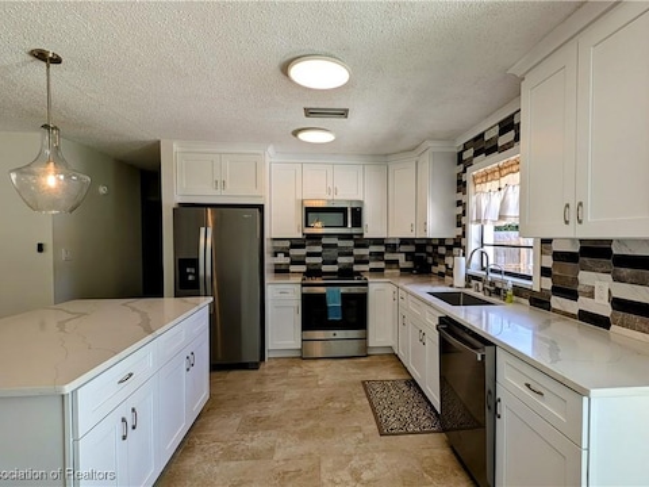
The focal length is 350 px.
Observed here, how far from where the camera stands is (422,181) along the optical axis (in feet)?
12.3

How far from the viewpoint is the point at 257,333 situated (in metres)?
3.70

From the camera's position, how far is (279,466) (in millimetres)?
2120

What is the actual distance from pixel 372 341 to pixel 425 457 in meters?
1.82

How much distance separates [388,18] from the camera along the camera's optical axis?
1.54m

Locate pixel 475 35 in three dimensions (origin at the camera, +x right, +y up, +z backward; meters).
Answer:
(0.73, 1.00, -1.65)

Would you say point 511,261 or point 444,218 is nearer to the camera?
point 511,261

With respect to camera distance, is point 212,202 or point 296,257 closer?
point 212,202

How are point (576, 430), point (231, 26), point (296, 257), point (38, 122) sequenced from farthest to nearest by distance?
point (296, 257), point (38, 122), point (231, 26), point (576, 430)

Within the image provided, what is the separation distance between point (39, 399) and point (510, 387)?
181cm

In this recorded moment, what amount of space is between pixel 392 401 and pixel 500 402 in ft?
4.58

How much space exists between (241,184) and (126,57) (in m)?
1.91

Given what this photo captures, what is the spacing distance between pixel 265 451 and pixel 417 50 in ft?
8.26

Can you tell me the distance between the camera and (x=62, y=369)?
1.35 meters

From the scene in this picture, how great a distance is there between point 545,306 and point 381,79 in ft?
5.79

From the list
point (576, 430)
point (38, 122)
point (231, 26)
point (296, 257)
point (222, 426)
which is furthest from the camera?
point (296, 257)

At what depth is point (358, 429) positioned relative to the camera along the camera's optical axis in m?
2.47

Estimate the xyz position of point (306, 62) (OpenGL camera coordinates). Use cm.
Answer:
(-9, 96, -188)

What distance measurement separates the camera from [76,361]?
1.43m

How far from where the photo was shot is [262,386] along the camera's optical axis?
3.26 metres

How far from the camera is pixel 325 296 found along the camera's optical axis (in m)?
3.86

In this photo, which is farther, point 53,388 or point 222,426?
point 222,426

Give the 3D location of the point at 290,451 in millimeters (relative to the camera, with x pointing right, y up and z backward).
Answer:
(-211, -1321, -2261)
